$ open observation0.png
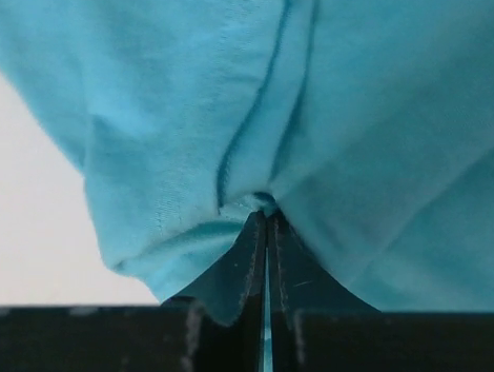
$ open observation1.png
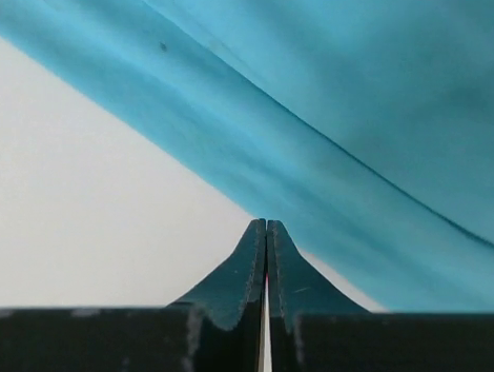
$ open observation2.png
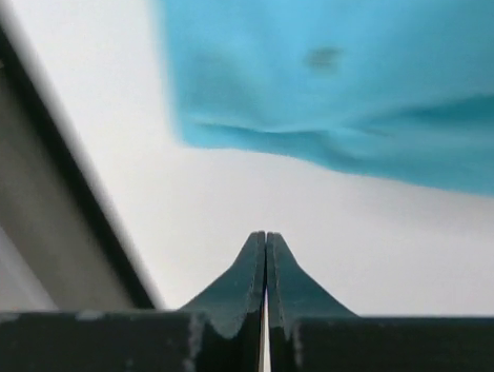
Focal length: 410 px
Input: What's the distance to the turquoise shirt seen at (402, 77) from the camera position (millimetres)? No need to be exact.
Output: 169 millimeters
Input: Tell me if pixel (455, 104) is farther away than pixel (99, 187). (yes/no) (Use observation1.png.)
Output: no
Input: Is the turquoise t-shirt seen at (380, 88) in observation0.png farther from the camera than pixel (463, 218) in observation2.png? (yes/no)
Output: no
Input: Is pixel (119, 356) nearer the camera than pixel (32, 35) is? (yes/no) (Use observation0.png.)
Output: yes
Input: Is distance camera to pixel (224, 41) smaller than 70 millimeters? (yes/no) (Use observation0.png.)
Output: no
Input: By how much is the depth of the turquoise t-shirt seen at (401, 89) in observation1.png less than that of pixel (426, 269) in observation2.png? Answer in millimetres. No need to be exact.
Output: 56 millimeters
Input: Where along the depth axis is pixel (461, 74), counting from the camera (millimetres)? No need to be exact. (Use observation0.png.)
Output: 139 millimeters
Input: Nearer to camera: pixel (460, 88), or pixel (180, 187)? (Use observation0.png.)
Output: pixel (460, 88)
